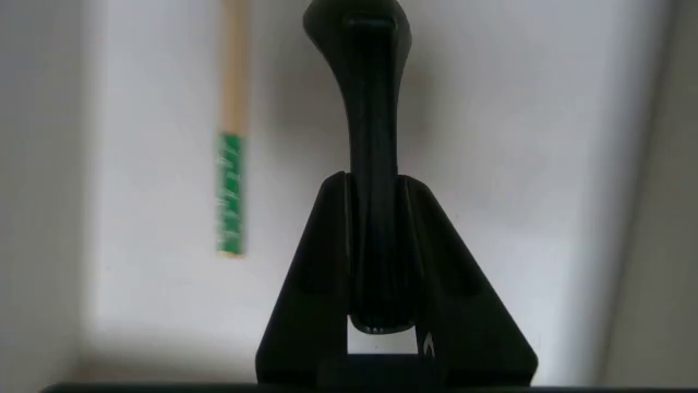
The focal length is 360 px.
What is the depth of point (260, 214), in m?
0.214
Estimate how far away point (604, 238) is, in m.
0.195
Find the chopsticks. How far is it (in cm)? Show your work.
Pixel: (231, 164)
Opposite edges: (219, 128), (246, 129)
Size in the image = sqrt((246 - 219)^2 + (129 - 128)^2) = 27 px
Physical size: about 1.6 cm
Depth = focal length * physical size / size in the image = 360 * 1.6 / 27 = 21.3 cm
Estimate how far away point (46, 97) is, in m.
0.189
